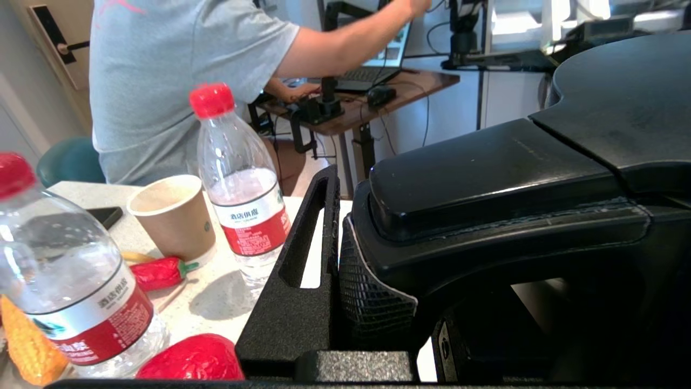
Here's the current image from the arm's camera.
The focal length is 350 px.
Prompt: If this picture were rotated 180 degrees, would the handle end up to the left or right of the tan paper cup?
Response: right

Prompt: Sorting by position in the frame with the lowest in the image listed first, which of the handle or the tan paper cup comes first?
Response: the tan paper cup

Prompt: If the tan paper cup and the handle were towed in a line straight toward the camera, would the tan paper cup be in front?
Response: yes

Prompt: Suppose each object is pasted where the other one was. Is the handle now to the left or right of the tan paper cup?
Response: right

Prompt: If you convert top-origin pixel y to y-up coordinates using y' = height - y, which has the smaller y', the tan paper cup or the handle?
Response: the tan paper cup

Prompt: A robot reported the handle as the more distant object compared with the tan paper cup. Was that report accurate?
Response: yes

